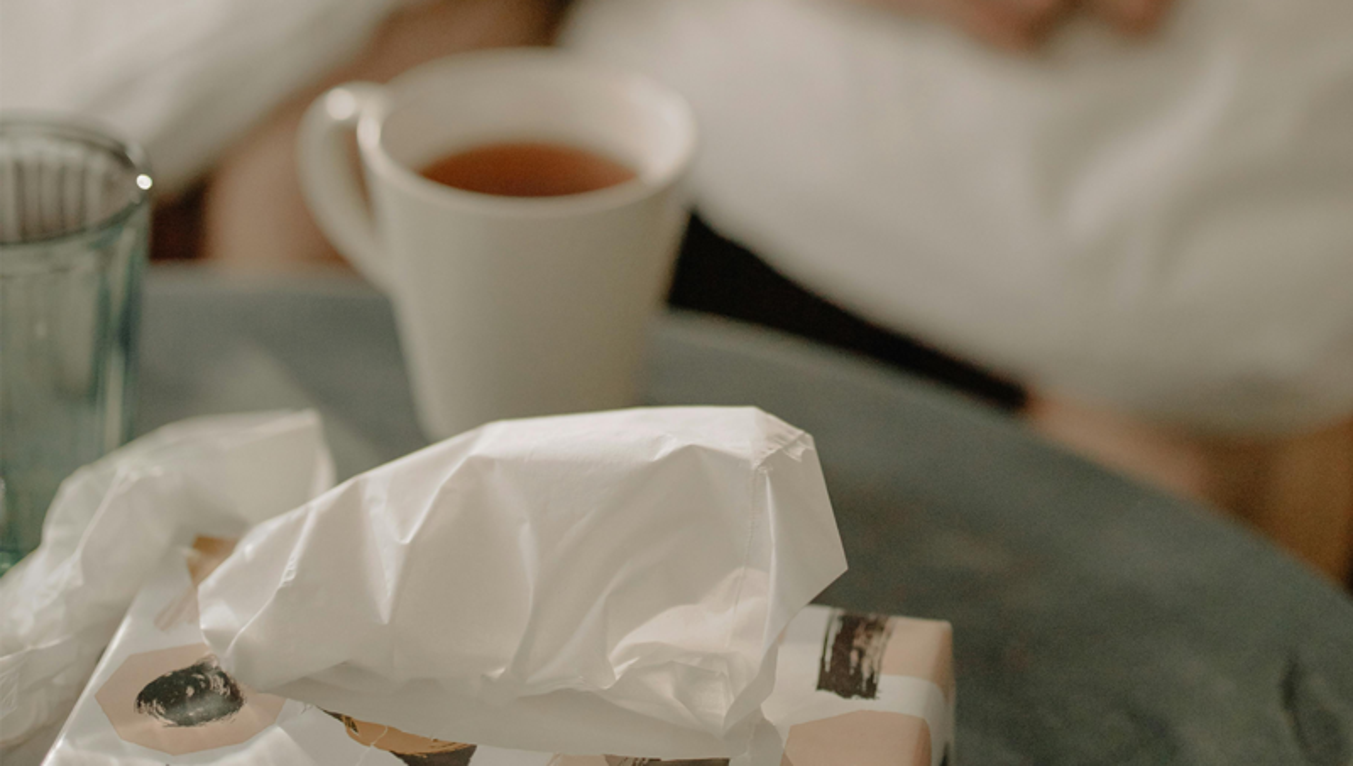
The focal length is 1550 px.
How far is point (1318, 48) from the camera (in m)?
0.595
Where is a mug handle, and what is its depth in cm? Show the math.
Position in the image: (340, 180)
Opposite edges: (325, 93), (381, 289)
Span in pixels = sqrt((381 - 325)^2 + (289 - 93)^2) = 204 px
Physical span: about 5.8 cm
Distance = focal length * physical span / span in pixels = 1550 * 5.8 / 204 = 44.1 cm
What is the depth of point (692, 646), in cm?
29.6
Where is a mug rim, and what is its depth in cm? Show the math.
Position in the image: (520, 203)
Opposite edges: (357, 132), (695, 146)
Span in pixels = sqrt((695 - 357)^2 + (146 - 132)^2) = 338 px
Physical span: about 8.6 cm
Distance = focal length * physical span / span in pixels = 1550 * 8.6 / 338 = 39.4 cm
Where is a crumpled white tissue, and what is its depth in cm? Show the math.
Position in the image: (545, 585)
Opposite edges: (205, 626), (839, 545)
Span in pixels = sqrt((839 - 205)^2 + (626 - 545)^2) = 639 px
Physical span: about 12.3 cm
Distance = focal length * physical span / span in pixels = 1550 * 12.3 / 639 = 29.8 cm
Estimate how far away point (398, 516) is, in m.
0.303
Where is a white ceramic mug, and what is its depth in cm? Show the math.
Position in the image: (506, 252)
Opposite edges: (394, 80), (631, 401)
Span in pixels = sqrt((631 - 394)^2 + (401 - 80)^2) = 399 px
Physical span: about 10.6 cm
Distance = focal length * physical span / span in pixels = 1550 * 10.6 / 399 = 41.2 cm
